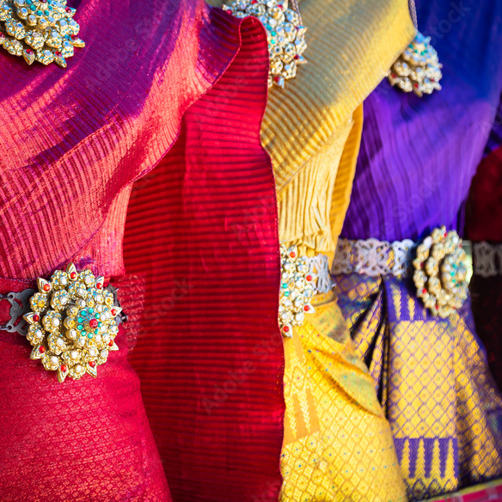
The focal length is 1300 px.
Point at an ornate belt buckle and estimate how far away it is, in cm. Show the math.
Position in the image: (72, 323)
Opposite edges: (70, 377), (73, 265)
Span in pixels = sqrt((73 - 70)^2 + (377 - 265)^2) = 112 px
True span: about 8.8 cm
Distance from the camera = focal length * true span / span in pixels = 1300 * 8.8 / 112 = 102.1 cm
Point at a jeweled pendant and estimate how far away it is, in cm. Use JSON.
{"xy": [35, 21], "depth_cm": 102.3}
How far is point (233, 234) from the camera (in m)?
1.184
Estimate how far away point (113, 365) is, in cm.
105.5
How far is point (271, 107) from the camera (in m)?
1.227
